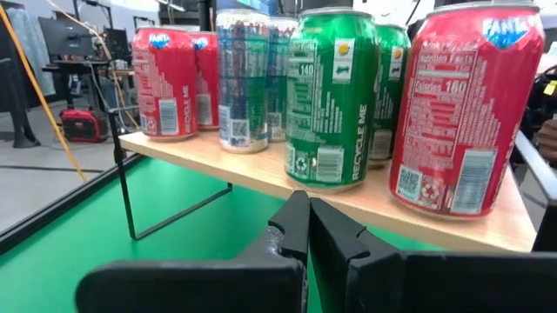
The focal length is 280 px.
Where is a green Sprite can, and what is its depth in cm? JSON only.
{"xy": [392, 33], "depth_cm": 23.1}
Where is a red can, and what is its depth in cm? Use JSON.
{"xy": [476, 49], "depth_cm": 14.1}
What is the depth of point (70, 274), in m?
0.334
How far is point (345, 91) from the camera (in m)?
0.184
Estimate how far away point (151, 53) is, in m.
0.292
